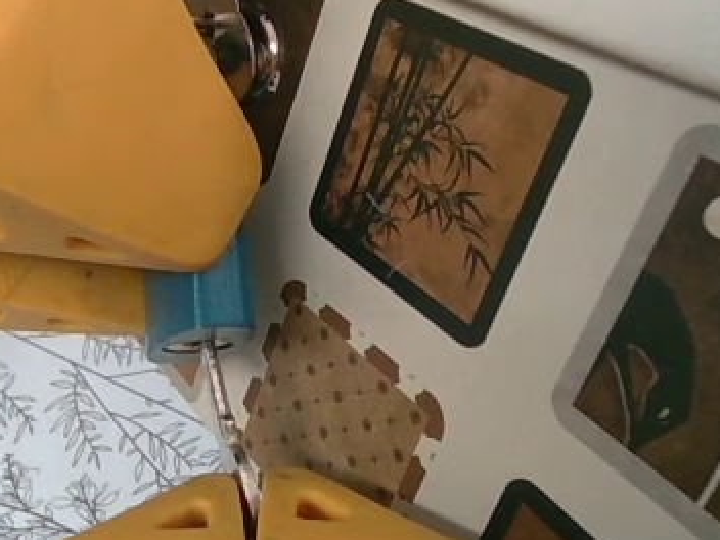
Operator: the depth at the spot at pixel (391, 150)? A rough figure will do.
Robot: 9 cm
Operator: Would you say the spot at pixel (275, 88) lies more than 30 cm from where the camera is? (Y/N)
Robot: N
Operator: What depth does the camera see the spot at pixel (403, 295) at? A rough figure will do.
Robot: 9 cm
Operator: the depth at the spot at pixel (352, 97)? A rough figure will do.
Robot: 9 cm
